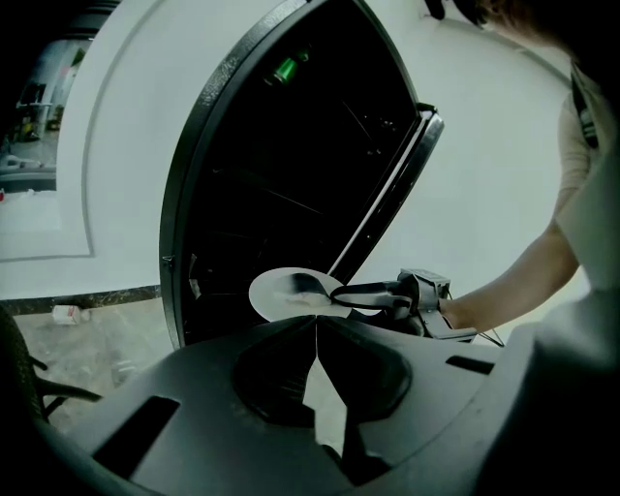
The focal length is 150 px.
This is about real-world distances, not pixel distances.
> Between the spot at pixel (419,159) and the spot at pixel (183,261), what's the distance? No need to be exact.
I'd say 51 centimeters.
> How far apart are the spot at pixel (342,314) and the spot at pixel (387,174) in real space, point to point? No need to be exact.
I get 31 centimeters.
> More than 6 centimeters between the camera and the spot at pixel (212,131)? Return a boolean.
True
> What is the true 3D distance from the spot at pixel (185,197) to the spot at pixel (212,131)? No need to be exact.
The distance is about 8 centimeters.
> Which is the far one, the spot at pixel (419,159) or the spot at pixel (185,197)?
That's the spot at pixel (419,159).
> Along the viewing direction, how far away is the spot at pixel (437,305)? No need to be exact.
15 centimeters.
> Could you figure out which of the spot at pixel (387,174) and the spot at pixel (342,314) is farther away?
The spot at pixel (387,174) sits farther back.
